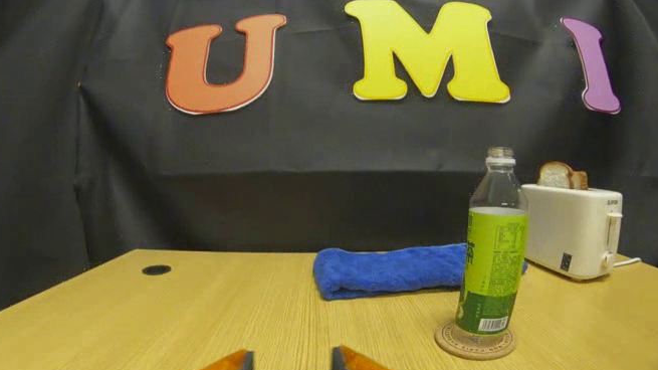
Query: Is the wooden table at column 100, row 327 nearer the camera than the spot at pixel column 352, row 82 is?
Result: yes
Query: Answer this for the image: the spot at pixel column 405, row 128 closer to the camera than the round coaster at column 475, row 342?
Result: no
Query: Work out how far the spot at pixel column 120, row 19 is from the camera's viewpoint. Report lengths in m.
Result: Roughly 0.683 meters from the viewpoint.
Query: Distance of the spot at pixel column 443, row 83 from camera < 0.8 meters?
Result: yes
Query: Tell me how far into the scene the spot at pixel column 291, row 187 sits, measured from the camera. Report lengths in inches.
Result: It's 24.9 inches away.
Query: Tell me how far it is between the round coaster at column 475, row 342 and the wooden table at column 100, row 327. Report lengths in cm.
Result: 40.2 centimeters
